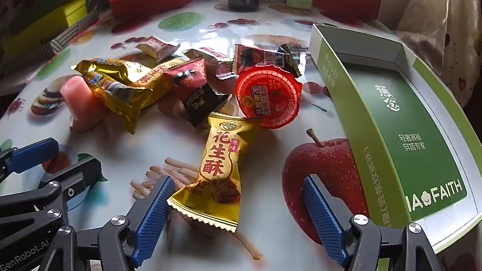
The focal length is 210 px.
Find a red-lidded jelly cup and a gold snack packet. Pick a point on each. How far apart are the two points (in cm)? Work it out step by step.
Red-lidded jelly cup: pixel (268, 93), depth ≈ 13.9 cm
Gold snack packet: pixel (211, 200), depth ≈ 10.4 cm
Offset across the image ≈ 7.1 cm
Depth offset = 13.9 − 10.4 = 3.5 cm
Total distance = √(offset across the image² + depth offset²) = √(7.1² + 3.5²) = 7.9 cm
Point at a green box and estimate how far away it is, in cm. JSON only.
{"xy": [404, 161], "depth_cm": 12.3}
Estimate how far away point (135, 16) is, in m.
0.360
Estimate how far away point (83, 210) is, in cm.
10.5
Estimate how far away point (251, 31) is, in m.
0.279
